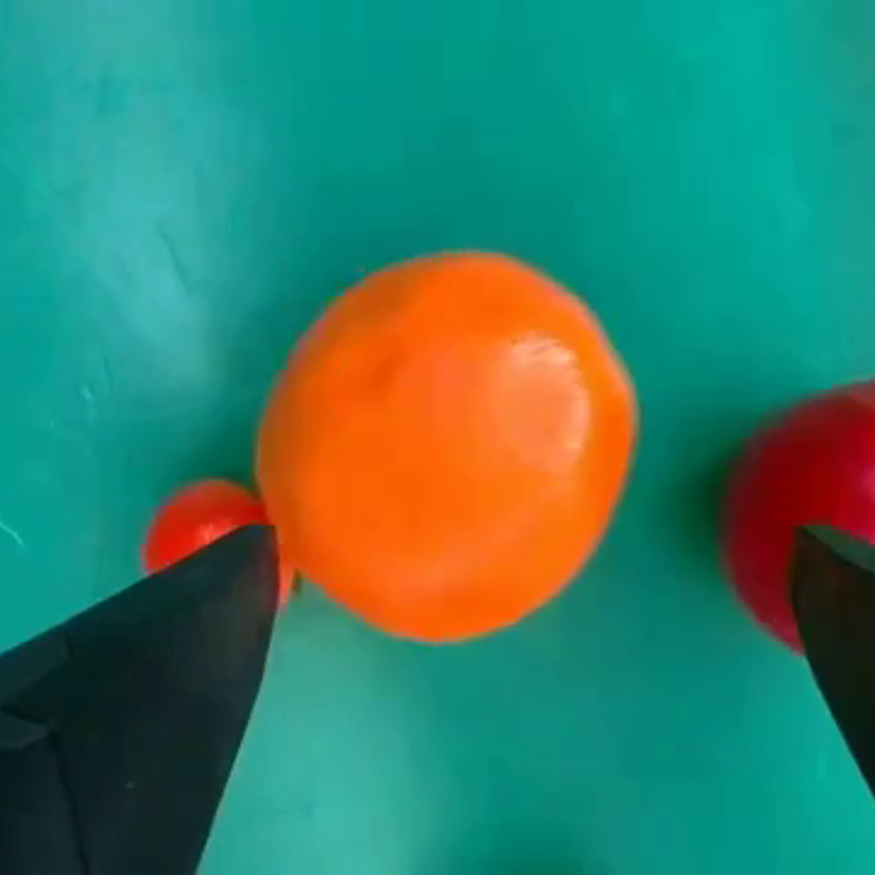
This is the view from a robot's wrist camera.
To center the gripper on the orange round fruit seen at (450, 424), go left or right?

Left

